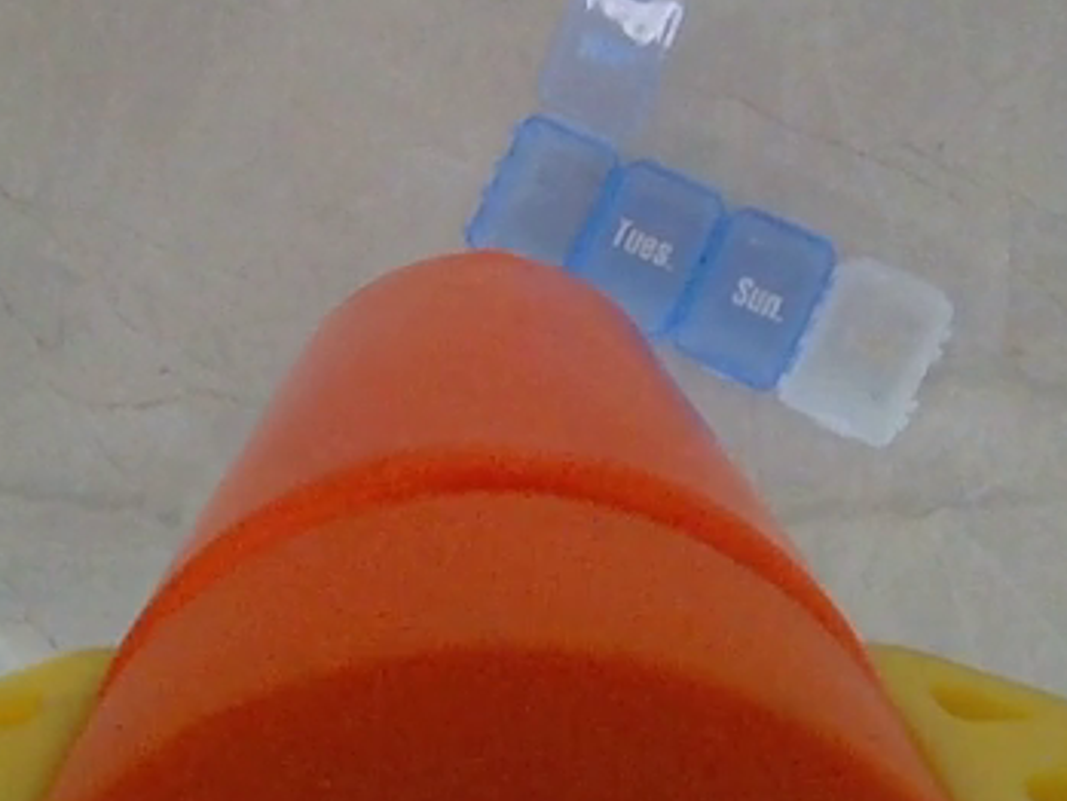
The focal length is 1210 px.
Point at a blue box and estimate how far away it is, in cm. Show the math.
Location: (765, 273)
Opposite edges: (719, 372), (787, 225)
Apparent span = √((787 − 719)² + (372 − 225)²) = 162 px
True span ≈ 3.9 cm
Depth = focal length × true span / apparent span = 1210 × 3.9 / 162 = 29.1 cm
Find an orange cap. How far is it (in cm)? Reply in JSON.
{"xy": [487, 707], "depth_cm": 5.1}
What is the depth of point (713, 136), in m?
0.318
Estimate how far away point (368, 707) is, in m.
0.051
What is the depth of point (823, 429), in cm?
30.2
